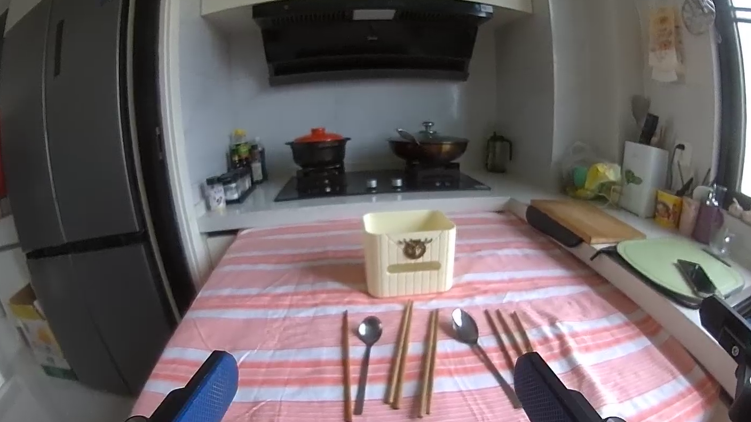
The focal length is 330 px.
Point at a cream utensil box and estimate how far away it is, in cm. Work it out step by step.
Pixel: (408, 245)
Endpoints: (364, 255), (454, 251)
Apparent size = sqrt((454 - 364)**2 + (255 - 251)**2) = 90 px
Physical size ~ 15.9 cm
Depth = focal length * physical size / apparent size = 330 * 15.9 / 90 = 58.3 cm
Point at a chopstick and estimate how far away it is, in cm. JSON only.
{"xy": [345, 325], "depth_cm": 52.2}
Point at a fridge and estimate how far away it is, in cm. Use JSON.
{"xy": [111, 301], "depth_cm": 94.5}
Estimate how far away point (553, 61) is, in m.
0.90
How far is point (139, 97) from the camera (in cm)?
68.5
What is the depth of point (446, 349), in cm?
46.1
